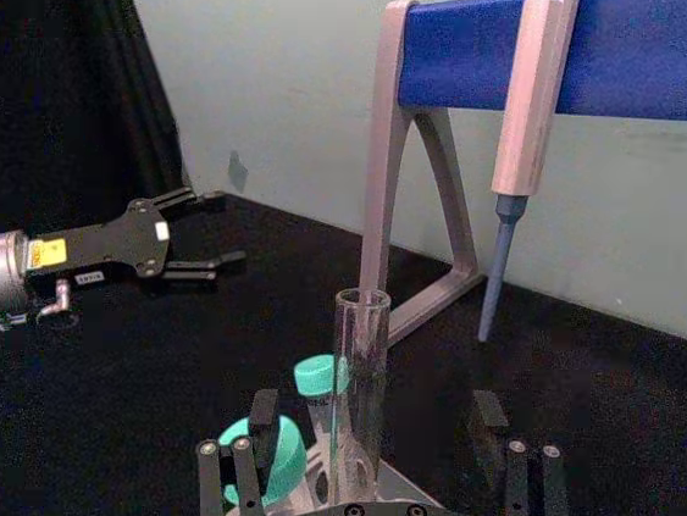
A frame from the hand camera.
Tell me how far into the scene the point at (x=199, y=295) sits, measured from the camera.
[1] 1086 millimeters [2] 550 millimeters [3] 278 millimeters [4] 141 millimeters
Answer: 2
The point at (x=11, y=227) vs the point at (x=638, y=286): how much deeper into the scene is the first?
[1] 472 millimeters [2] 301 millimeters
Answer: 1
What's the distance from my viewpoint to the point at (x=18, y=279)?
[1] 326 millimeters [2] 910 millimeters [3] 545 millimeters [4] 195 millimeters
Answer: 1
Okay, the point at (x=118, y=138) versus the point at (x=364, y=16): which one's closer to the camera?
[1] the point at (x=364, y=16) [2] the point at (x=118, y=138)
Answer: 1
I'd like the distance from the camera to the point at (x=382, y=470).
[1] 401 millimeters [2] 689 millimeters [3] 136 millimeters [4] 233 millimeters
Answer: 4
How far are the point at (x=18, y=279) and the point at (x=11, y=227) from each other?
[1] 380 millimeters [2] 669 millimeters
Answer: 2
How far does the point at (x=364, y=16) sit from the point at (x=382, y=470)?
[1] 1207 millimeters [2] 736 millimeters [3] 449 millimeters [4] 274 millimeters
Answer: 3
